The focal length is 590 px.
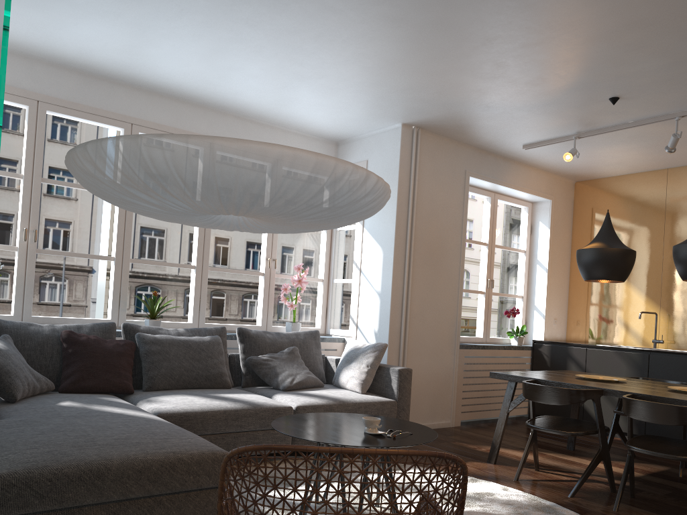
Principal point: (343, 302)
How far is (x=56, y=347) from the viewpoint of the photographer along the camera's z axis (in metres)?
3.85

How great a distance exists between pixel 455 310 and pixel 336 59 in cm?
274

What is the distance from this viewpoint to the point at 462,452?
15.6ft

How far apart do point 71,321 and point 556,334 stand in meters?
5.16

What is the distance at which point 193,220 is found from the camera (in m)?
2.83

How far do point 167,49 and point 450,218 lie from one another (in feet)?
9.69

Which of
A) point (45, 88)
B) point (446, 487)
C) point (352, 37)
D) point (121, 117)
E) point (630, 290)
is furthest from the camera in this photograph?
point (630, 290)

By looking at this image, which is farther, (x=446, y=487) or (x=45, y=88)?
(x=45, y=88)

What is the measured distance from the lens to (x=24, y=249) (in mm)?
4346

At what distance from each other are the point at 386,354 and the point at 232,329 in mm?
1411

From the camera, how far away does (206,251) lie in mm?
5223

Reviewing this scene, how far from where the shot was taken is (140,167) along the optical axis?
2195 millimetres

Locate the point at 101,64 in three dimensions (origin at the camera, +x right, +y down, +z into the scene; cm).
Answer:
(-180, -177, 441)

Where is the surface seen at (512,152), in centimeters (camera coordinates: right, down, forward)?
(171, -152, 603)

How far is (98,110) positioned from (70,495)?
3399 mm

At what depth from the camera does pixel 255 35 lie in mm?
3788

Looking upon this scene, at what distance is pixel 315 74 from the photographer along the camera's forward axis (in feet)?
14.3

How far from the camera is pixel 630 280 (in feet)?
21.3

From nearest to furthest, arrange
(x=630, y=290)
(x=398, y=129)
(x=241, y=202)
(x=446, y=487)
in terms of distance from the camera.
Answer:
(x=446, y=487)
(x=241, y=202)
(x=398, y=129)
(x=630, y=290)

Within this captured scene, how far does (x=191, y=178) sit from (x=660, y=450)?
293 cm

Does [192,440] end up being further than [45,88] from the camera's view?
No

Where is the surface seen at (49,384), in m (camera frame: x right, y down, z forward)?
(-1.80, 0.51, 3.64)

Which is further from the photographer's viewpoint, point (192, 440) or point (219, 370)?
point (219, 370)
